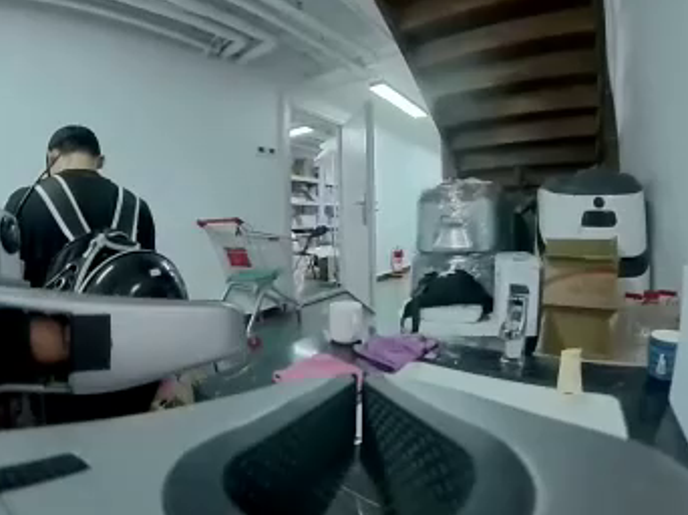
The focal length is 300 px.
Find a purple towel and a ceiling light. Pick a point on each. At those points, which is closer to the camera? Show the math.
Purple towel: at (389, 353), depth: about 64.4 cm
Ceiling light: at (383, 91), depth: about 311.1 cm
Depths: 64.4 < 311.1
Answer: purple towel
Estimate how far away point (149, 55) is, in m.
1.687
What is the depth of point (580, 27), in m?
1.328
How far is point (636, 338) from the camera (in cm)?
86.4
